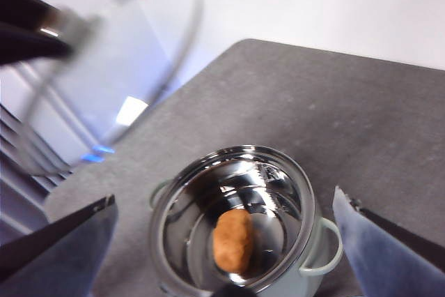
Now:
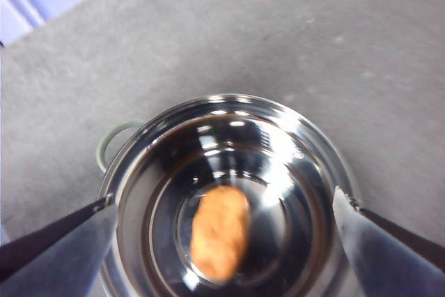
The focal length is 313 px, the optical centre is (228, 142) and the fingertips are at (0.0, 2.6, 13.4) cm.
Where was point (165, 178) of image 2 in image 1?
[198, 214]
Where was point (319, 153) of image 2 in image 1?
[282, 166]
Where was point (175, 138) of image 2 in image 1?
[199, 186]
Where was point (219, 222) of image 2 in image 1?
[229, 228]
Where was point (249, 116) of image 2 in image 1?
[234, 160]
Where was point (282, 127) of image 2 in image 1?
[251, 159]
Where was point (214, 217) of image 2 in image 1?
[225, 226]
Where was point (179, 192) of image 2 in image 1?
[210, 223]
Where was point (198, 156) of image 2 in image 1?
[221, 198]
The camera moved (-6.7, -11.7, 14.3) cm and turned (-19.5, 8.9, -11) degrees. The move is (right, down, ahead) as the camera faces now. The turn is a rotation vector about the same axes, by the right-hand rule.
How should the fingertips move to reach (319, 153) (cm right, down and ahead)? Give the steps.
Match in image 1: (282, 166)
Lens distortion: small
Corrected for the turn = (282, 166) rotated by (19.5, -8.9, 11) degrees = (238, 64)
Disparity in y = 64 - 153 = -89 px
Pixels from centre = 64 - 142 = -78 px
Depth = (focal length * move down - pixels from centre * move ahead) / disparity = (313 * (-11.7) - (-78) * 14.3) / (-89) = (-3662.1 - (-1115.4)) / (-89) = -2546.7 / (-89) = 28.6 cm
Right of the camera = (x - centre x) * depth / focal length = (319 - 228) * 28.6 / 313 = 8.3 cm
Down from the camera = (y - centre y) * depth / focal length = (153 - 142) * 28.6 / 313 = 1.0 cm
Offset = (right, down, depth) - fingertips = (8.3, 1.0, 28.6) - (0.0, 2.6, 13.4) = (8.3, -1.6, 15.2) cm
Between the fingers? no
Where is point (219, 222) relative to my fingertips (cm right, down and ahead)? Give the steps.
Match in image 1: (229, 228)
Lens distortion: small
Corrected for the turn = (229, 228) rotated by (19.5, -8.9, 11) degrees = (175, 114)
Disparity in y = 114 - 222 = -108 px
Pixels from centre = 114 - 142 = -28 px
Depth = (focal length * move down - pixels from centre * move ahead) / disparity = (313 * (-11.7) - (-28) * 14.3) / (-108) = (-3662.1 - (-400.4)) / (-108) = -3261.7 / (-108) = 30.2 cm
Right of the camera = (x - centre x) * depth / focal length = (219 - 228) * 30.2 / 313 = -0.9 cm
Down from the camera = (y - centre y) * depth / focal length = (222 - 142) * 30.2 / 313 = 7.7 cm
Offset = (right, down, depth) - fingertips = (-0.9, 7.7, 30.2) - (0.0, 2.6, 13.4) = (-0.9, 5.1, 16.8) cm
Between the fingers? no
